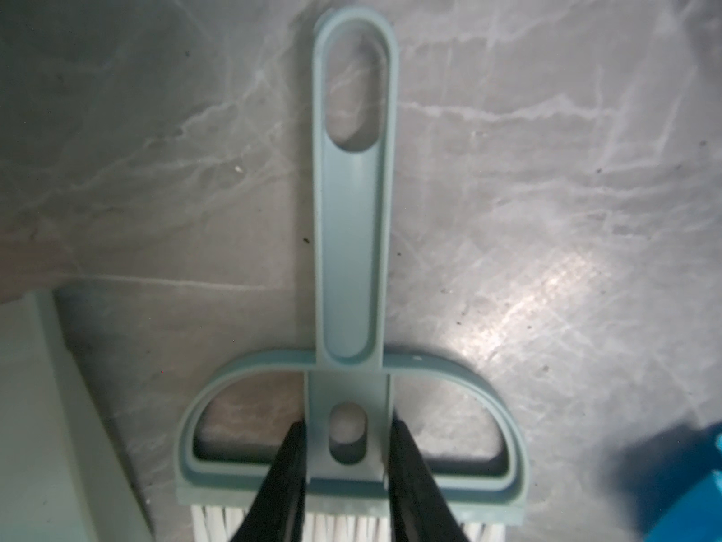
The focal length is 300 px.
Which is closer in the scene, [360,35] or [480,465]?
[360,35]

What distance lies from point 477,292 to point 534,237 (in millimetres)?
20

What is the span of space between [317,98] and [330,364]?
6.1 centimetres

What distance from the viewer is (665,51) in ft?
0.23

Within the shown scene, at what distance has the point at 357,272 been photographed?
7.8cm

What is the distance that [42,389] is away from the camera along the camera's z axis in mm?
96

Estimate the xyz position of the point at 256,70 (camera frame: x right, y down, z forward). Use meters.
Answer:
(-0.026, -0.046, 0.072)

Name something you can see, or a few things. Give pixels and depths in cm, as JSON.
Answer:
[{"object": "grey-green brush", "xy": [355, 235], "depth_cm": 7.5}]

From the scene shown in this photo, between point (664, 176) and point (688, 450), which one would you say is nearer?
point (664, 176)

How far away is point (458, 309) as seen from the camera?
87 millimetres

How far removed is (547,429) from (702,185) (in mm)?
73

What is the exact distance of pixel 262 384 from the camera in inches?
3.72

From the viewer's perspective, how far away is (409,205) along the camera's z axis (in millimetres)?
80

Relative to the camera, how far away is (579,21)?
0.07 m

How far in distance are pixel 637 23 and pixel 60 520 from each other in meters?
0.23

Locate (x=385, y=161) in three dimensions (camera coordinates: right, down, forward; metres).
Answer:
(0.005, -0.024, 0.070)

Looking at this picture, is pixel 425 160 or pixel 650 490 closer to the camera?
pixel 425 160

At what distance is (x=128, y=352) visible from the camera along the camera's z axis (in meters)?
0.09
